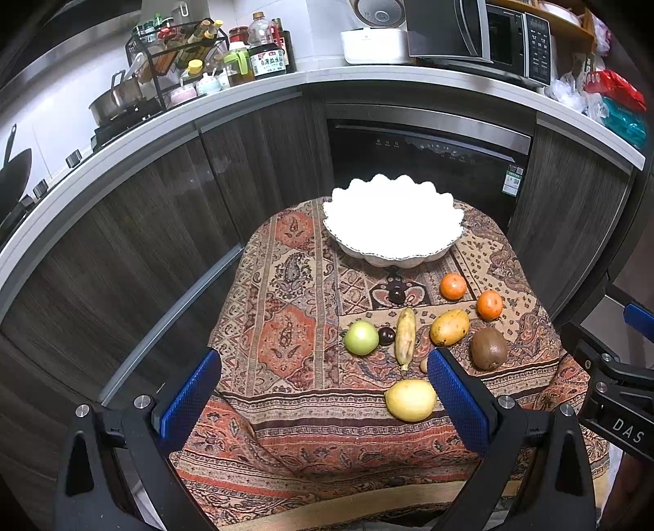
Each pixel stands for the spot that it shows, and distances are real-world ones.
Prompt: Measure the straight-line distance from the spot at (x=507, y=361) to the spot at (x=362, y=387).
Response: 23.0cm

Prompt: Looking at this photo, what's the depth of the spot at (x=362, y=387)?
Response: 31.6cm

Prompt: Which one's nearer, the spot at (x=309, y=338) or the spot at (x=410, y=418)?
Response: the spot at (x=410, y=418)

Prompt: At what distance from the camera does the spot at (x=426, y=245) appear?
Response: 40.2cm

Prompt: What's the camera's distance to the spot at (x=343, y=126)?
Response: 66.3cm

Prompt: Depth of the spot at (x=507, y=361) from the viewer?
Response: 29.4cm

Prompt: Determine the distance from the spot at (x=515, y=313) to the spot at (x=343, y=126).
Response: 67.1cm

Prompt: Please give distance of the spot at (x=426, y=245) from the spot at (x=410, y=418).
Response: 27.7cm

